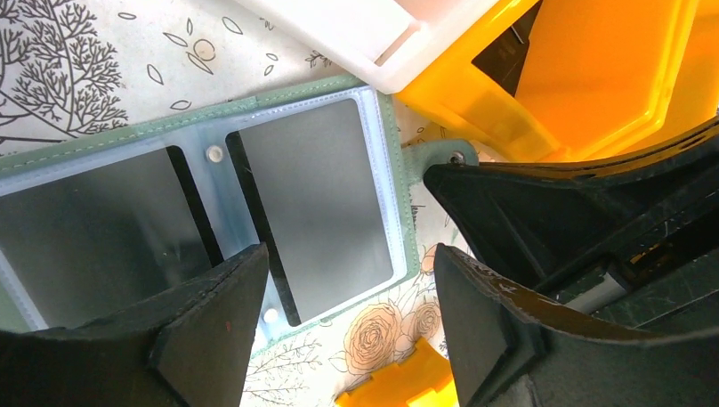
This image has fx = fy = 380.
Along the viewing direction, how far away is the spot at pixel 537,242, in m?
0.169 m
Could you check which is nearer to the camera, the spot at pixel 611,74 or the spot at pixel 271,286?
the spot at pixel 271,286
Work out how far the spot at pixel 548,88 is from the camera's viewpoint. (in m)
0.228 m
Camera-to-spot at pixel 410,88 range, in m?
0.150 m
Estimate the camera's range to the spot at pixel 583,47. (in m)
0.216 m
